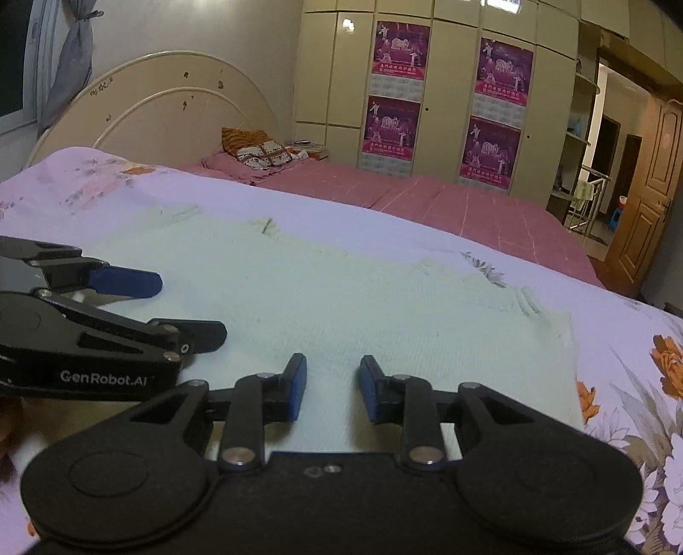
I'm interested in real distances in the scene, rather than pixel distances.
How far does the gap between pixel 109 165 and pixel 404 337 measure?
1.856ft

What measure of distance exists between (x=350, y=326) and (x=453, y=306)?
0.070 metres

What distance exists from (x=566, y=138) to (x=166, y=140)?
266.8 cm

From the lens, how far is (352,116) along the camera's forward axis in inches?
82.62

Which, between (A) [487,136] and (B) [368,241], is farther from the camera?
(A) [487,136]

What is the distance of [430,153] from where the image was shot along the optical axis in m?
2.065

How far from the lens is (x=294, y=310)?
180mm

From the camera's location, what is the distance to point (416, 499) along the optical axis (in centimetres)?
4.7

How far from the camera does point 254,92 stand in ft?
5.343

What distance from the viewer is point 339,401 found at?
0.444ft

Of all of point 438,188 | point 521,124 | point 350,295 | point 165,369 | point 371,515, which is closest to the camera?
point 371,515

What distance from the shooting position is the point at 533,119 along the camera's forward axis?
1665mm

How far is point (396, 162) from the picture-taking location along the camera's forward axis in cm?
218.4

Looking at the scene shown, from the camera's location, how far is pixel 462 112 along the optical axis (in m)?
1.829

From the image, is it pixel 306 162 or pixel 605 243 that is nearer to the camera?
pixel 306 162

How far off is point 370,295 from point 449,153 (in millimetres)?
2228

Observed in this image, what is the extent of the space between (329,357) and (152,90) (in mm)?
1468

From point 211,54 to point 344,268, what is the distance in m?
1.746

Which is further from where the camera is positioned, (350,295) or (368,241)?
(368,241)

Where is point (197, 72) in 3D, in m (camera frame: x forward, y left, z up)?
(1.176, 0.680, 1.077)

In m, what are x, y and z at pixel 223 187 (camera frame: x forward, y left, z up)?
(0.373, 0.144, 0.134)

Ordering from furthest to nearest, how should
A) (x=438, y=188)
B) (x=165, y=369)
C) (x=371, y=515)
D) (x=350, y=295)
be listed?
(x=438, y=188), (x=350, y=295), (x=165, y=369), (x=371, y=515)

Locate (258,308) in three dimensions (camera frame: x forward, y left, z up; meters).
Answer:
(0.178, 0.044, -0.009)
